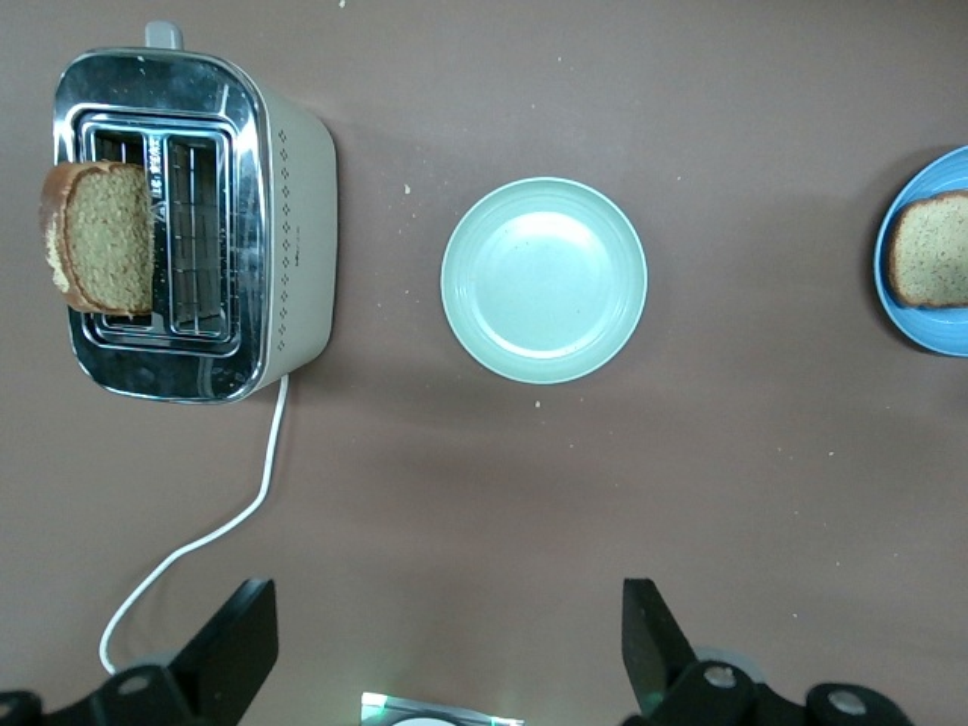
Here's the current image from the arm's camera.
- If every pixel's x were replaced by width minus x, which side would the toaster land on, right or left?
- Right.
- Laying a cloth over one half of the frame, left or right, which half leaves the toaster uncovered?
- Right.
